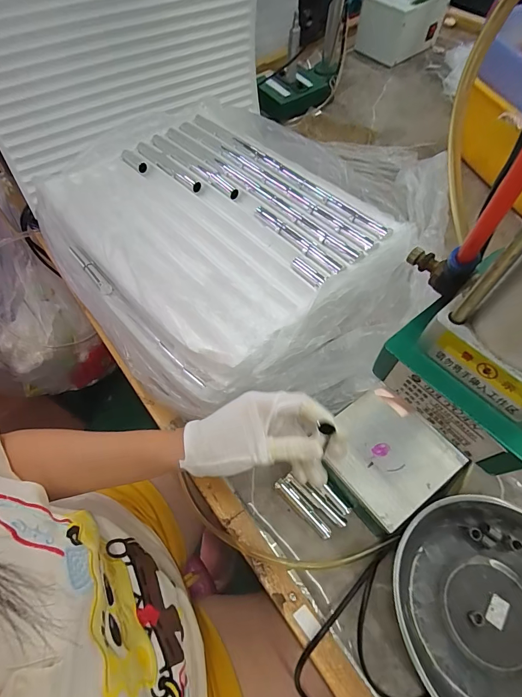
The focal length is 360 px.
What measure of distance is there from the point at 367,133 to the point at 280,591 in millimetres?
838

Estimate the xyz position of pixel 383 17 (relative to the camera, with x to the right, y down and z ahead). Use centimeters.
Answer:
(26.1, -72.7, 84.5)

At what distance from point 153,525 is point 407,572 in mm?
337

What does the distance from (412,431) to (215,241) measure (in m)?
0.33

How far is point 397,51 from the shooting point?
90.6 cm

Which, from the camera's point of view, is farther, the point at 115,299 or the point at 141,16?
the point at 141,16

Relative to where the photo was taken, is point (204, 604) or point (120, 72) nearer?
point (204, 604)

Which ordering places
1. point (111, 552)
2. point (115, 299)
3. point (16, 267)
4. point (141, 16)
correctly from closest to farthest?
point (111, 552)
point (115, 299)
point (141, 16)
point (16, 267)

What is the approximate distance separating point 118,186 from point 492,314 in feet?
1.75

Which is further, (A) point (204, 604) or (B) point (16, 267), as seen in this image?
(B) point (16, 267)

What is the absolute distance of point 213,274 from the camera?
0.43 m

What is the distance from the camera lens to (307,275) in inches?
17.42

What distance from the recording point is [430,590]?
37.4 centimetres

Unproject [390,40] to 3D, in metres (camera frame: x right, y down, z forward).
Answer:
(0.286, -0.700, 0.876)

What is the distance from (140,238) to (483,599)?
1.834 ft

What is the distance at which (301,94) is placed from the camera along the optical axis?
31.57 inches

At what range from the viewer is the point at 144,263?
42.6 centimetres

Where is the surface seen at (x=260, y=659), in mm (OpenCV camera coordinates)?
(-3, 385, 429)

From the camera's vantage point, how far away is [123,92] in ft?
1.95

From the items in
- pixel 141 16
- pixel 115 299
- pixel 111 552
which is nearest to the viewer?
pixel 111 552

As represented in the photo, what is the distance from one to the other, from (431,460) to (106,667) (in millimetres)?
352

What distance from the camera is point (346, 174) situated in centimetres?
57.0

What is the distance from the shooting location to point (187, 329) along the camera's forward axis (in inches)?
14.76
